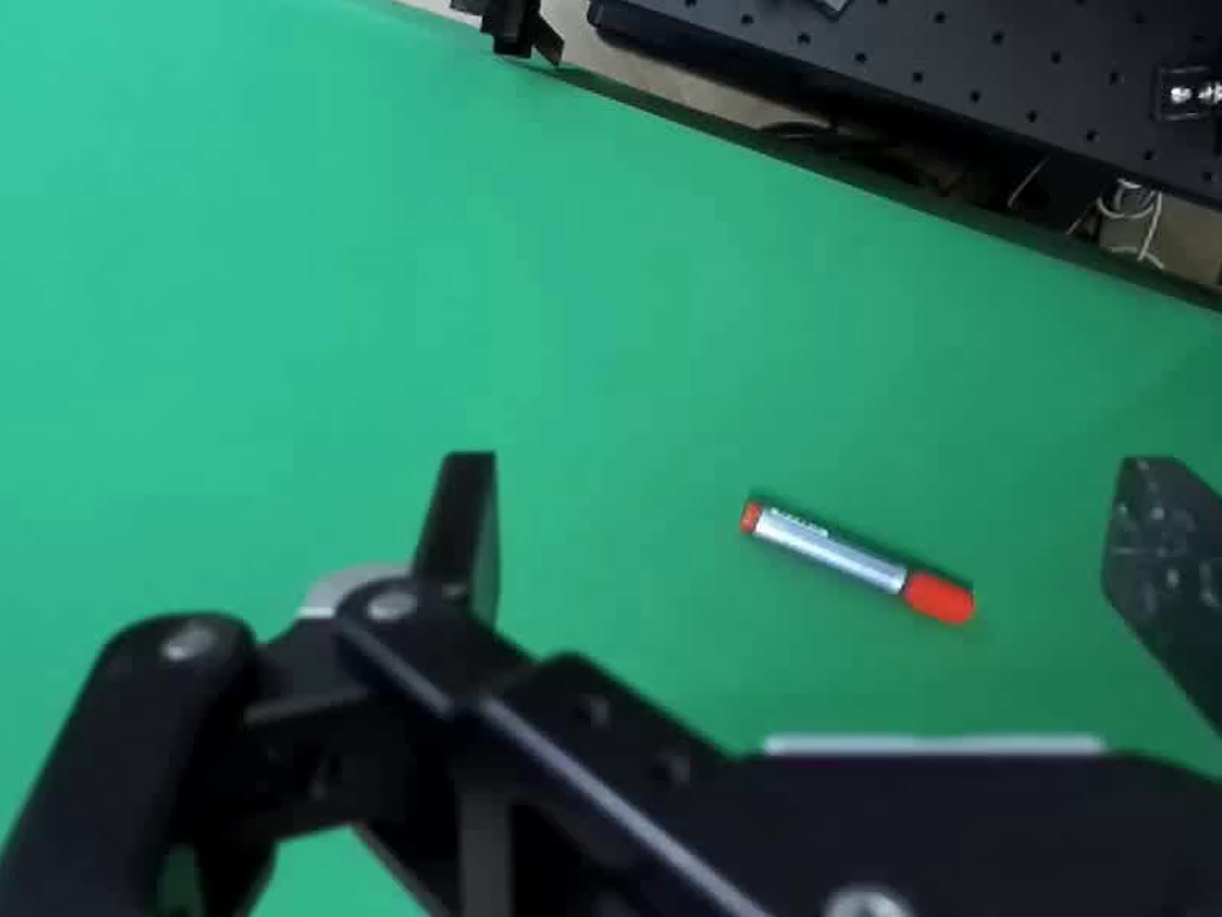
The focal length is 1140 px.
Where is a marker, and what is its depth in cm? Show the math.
Position in the image: (932, 596)
Opposite edges: (743, 516), (973, 613)
Span in the image = √((973 - 743)² + (613 - 516)²) = 250 px
Actual span ≈ 13.0 cm
Distance = focal length · actual span / span in the image = 1140 · 13.0 / 250 = 59.3 cm
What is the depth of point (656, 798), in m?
0.082
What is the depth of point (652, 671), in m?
0.637
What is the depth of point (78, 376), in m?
0.655
